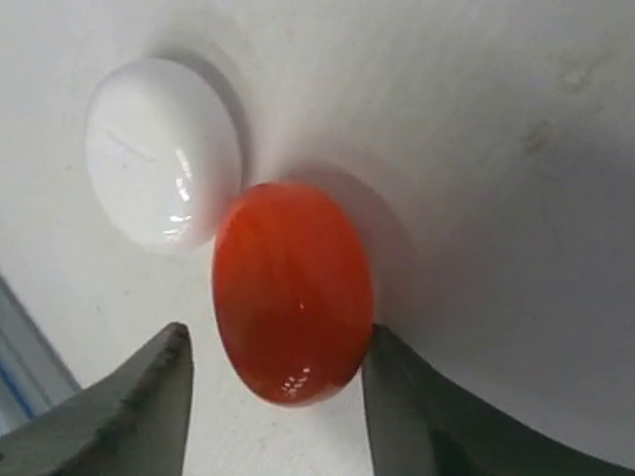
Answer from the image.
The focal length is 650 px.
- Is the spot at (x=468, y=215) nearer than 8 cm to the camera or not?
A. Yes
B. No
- B.
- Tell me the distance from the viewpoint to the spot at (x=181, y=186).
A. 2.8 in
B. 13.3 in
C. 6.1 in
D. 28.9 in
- C.
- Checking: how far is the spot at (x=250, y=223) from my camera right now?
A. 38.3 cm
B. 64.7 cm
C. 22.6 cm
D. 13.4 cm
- D.
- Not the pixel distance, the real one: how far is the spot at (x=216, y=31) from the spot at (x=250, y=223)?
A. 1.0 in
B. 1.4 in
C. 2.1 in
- C.
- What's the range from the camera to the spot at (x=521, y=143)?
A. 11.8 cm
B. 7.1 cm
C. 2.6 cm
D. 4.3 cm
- A.
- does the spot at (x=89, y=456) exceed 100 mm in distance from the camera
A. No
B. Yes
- A.
